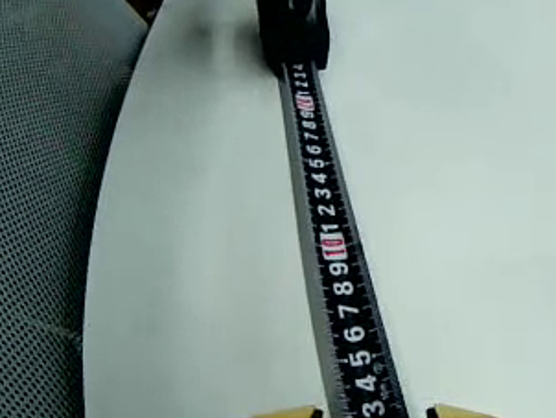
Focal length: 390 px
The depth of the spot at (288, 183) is 20.6 cm.
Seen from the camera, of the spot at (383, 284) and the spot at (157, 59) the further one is the spot at (157, 59).
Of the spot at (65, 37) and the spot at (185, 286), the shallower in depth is the spot at (185, 286).
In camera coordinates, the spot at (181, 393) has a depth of 15.3 cm.
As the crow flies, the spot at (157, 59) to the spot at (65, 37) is 8.8 cm.
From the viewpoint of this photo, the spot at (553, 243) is 15.6 cm away.
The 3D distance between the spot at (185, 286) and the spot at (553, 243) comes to 18.1 cm.
